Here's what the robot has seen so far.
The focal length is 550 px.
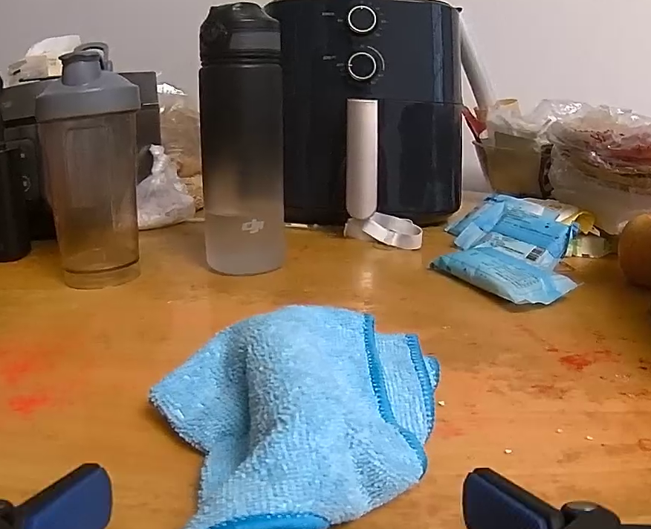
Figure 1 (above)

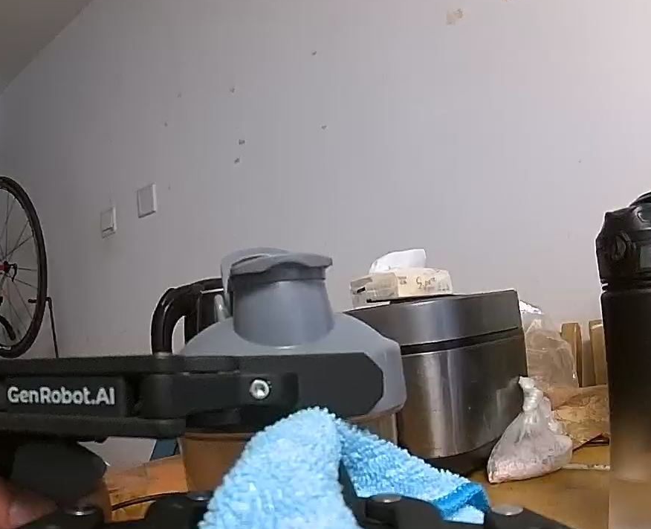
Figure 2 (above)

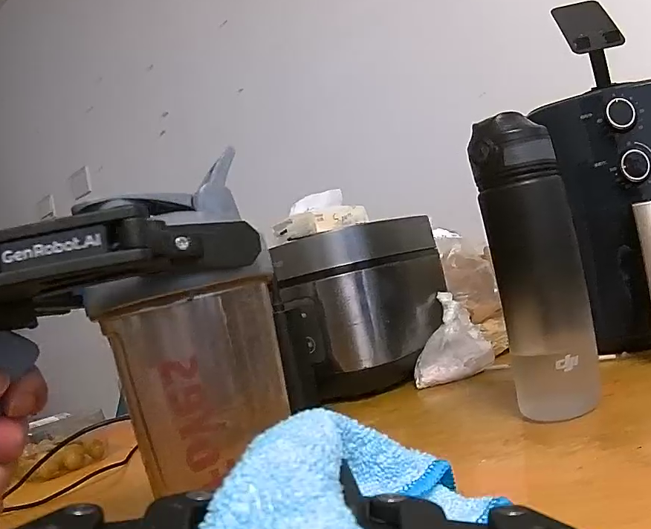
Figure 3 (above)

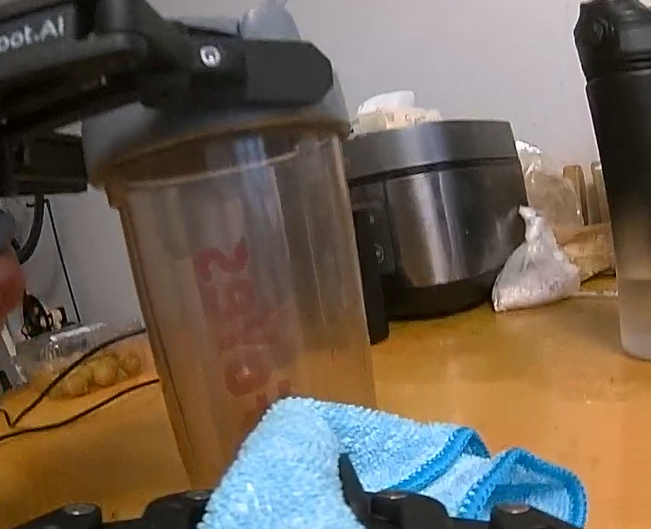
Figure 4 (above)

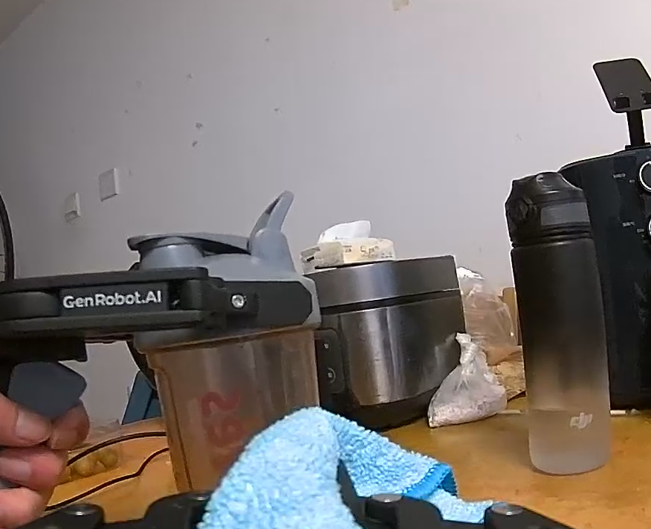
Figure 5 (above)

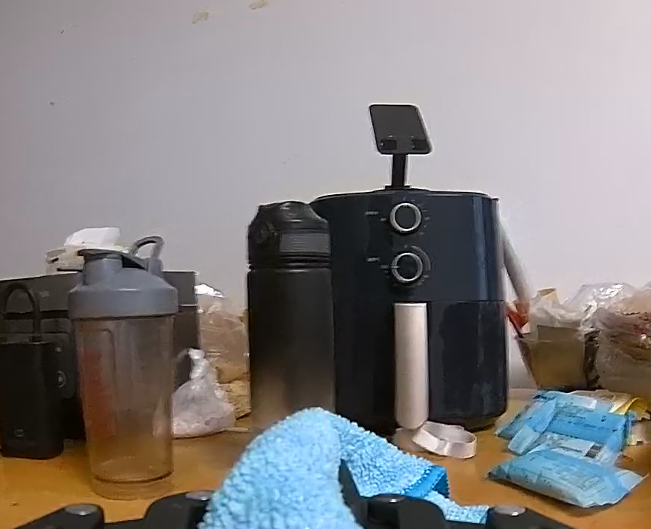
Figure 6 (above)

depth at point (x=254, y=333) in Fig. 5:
9.2 in.
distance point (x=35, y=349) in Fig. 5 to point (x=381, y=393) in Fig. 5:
19.4 in.
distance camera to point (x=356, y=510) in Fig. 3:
3.7 in.
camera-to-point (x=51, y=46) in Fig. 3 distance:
67.5 in.
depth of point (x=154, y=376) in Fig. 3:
9.2 in.
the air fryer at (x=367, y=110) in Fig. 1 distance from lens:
23.1 in.
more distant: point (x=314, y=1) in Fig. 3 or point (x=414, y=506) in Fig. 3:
Point (x=314, y=1) in Fig. 3.
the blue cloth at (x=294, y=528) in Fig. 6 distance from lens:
3.2 in.
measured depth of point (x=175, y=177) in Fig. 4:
6.4 in.
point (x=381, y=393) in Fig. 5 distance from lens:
25.5 in.
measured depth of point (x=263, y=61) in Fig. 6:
45.0 in.
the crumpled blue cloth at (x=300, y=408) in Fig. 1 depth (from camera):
7.4 in.
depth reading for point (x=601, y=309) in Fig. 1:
17.4 in.
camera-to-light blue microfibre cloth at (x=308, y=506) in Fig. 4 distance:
3.4 in.
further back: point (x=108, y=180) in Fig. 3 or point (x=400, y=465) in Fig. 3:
Point (x=108, y=180) in Fig. 3.
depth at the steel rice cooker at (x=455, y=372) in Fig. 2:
22.4 in.
